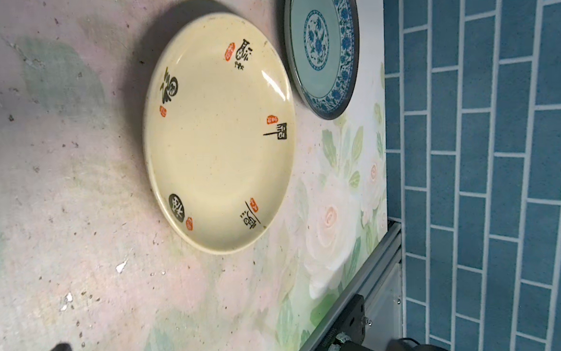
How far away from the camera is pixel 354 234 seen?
1.559 ft

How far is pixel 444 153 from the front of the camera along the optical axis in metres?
0.59

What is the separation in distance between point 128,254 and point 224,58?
5.42 inches

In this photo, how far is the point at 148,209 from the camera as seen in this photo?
0.605 feet

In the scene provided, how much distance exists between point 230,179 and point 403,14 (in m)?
0.47

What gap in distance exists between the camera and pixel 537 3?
48.2 cm

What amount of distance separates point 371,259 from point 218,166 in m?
0.38

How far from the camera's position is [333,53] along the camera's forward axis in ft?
1.21

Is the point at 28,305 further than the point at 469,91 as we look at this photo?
No

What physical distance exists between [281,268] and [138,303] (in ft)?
0.52

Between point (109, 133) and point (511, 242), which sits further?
point (511, 242)

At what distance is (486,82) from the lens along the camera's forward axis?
21.01 inches

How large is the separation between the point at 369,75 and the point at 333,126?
0.13 m

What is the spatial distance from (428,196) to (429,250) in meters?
0.10

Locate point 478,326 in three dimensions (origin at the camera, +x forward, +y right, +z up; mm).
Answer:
(639, 338, -247)

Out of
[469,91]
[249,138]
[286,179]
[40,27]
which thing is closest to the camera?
[40,27]

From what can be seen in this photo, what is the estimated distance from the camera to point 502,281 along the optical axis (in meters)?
0.60

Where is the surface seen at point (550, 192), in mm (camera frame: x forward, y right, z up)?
(531, 375, -21)

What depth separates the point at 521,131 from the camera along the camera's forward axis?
1.734 ft

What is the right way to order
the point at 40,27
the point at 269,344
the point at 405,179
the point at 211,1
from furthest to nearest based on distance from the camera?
the point at 405,179 → the point at 269,344 → the point at 211,1 → the point at 40,27

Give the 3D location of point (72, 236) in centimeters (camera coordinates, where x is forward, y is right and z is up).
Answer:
(14.7, -10.4, -2.9)

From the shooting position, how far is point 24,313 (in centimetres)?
13.2

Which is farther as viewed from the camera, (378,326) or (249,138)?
(378,326)
